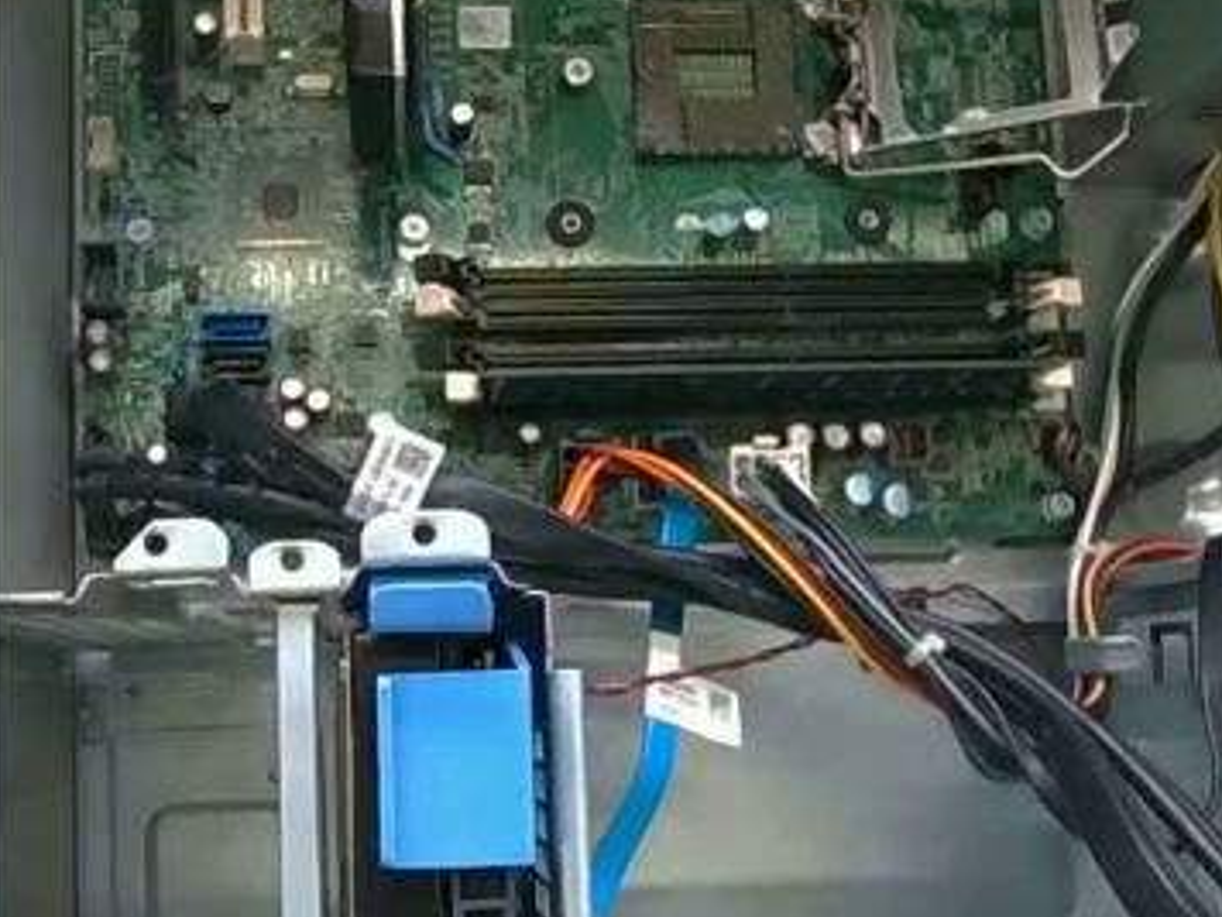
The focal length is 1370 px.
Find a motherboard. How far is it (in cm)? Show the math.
Pixel: (465, 63)
Opposite edges: (84, 142), (1010, 142)
Size in pixels = 1010 - 84 = 926 px
Physical size ≈ 22.6 cm
Distance = focal length × physical size / size in pixels = 1370 × 22.6 / 926 = 33.4 cm
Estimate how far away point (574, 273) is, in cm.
32.8
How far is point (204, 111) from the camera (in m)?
0.33
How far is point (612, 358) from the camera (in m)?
0.32
